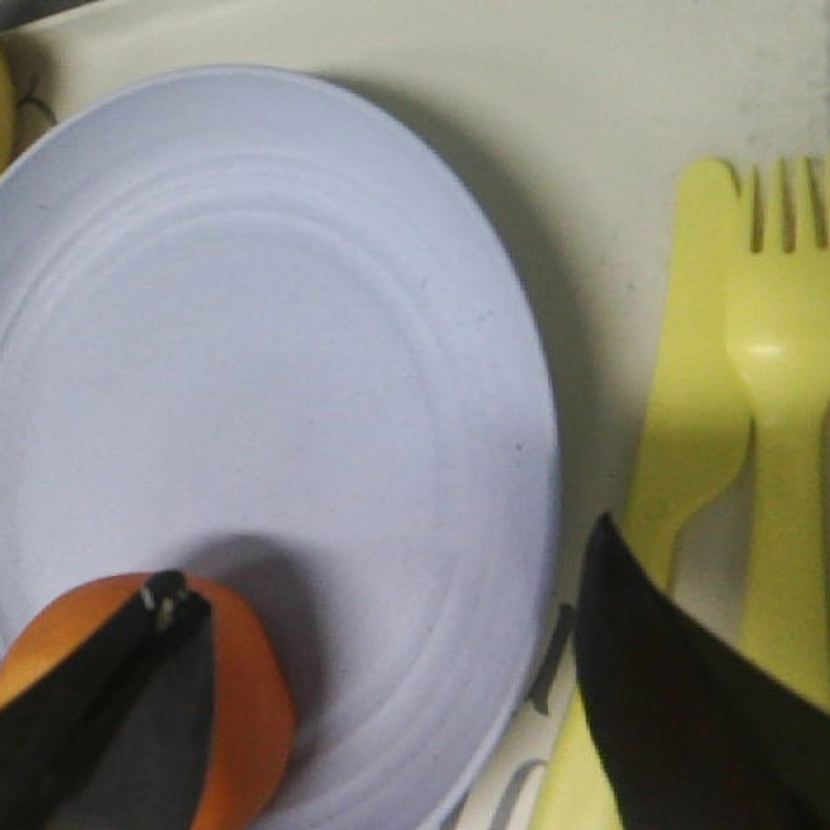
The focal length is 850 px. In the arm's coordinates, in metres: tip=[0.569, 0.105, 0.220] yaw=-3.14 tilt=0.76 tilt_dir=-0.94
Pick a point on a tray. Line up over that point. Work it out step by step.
Tray: at (569, 111)
Where the gripper would land: (557, 616)
Error right in the image ~ 0.008 m
Error up in the image ~ 0.118 m
Image right, in the arm's axes = (cos(yaw), sin(yaw)) = (cos(-3.14), sin(-3.14)) = (-1.000, -0.002)
Image up, in the arm's axes = (-sin(yaw), cos(yaw)) = (0.002, -1.000)
Move = error right * image right + error up * image up = 0.008 * (-1.000, -0.002) + 0.118 * (0.002, -1.000) = (-0.008, -0.118) m
New position = tip + move = (0.569, 0.105) + (-0.008, -0.118) = (0.561, -0.013) m
Length of the move = sqrt((-0.008)**2 + (-0.118)**2) = 0.118 m
Lined up already (within 0.02 m)? 0.118 >= 0.02, so no
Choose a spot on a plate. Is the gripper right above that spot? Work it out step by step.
Plate: at (223, 341)
Where the gripper would land: (557, 616)
Error right in the image ~ -0.095 m
Error up in the image ~ 0.077 m
Image right, in the arm's axes = (cos(yaw), sin(yaw)) = (cos(-3.14), sin(-3.14)) = (-1.000, -0.002)
Image up, in the arm's axes = (-sin(yaw), cos(yaw)) = (0.002, -1.000)
Move = error right * image right + error up * image up = -0.095 * (-1.000, -0.002) + 0.077 * (0.002, -1.000) = (0.095, -0.077) m
New position = tip + move = (0.569, 0.105) + (0.095, -0.077) = (0.664, 0.028) m
Length of the move = sqrt(0.095**2 + (-0.077)**2) = 0.122 m
Lined up (within 0.02 m)? 0.122 >= 0.02, so no
